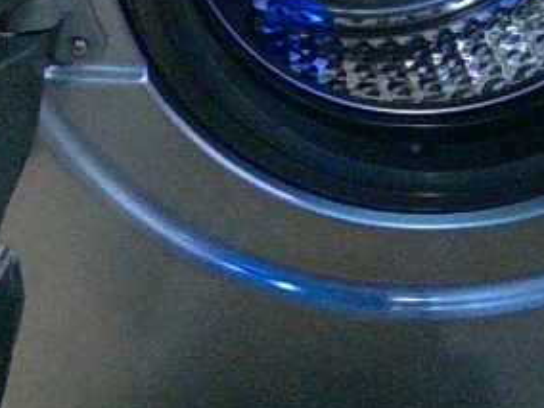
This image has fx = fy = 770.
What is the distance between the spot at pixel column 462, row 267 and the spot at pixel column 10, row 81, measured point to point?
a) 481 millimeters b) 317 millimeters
b) 317 millimeters

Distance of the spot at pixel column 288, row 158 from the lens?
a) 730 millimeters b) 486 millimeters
b) 486 millimeters

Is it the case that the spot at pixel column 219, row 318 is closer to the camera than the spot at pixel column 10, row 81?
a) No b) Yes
a) No

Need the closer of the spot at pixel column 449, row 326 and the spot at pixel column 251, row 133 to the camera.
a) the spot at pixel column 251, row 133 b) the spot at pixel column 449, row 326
a) the spot at pixel column 251, row 133

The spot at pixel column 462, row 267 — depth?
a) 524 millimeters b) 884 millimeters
a) 524 millimeters

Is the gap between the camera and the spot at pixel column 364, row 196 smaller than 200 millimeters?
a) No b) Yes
a) No

